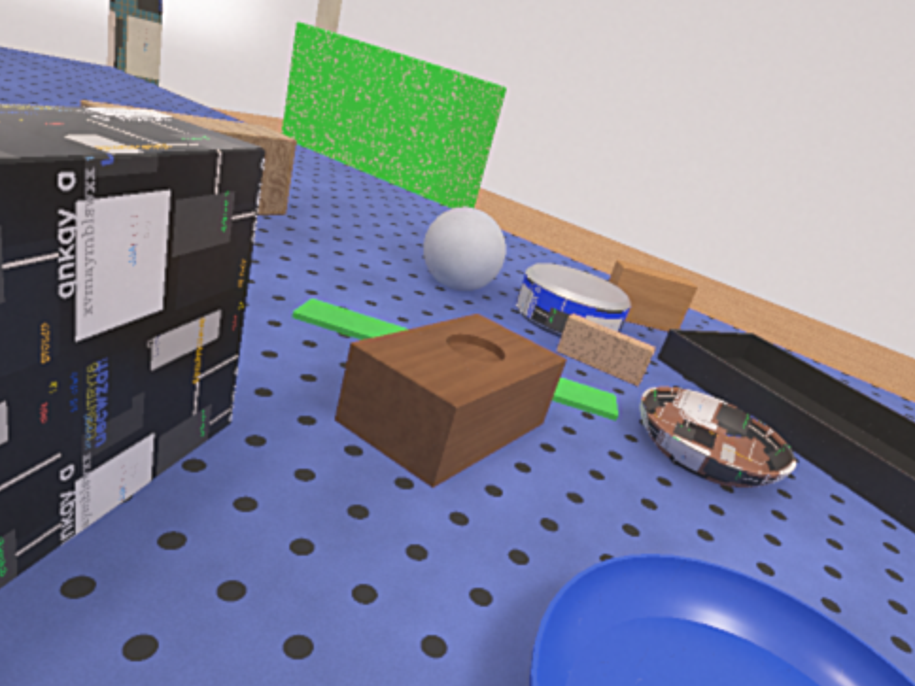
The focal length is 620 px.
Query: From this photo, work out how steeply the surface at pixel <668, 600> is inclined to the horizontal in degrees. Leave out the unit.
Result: 40
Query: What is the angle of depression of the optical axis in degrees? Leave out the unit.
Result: 22
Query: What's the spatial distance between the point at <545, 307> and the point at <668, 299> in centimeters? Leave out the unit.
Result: 14
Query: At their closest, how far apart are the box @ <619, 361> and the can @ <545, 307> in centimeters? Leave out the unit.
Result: 2
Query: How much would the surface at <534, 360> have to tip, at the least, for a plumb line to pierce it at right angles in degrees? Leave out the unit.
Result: 1
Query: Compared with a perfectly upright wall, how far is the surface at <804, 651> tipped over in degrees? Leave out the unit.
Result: 48
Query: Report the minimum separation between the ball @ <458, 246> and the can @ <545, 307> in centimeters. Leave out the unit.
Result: 2
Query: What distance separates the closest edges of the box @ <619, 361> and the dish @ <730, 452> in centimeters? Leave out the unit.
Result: 3
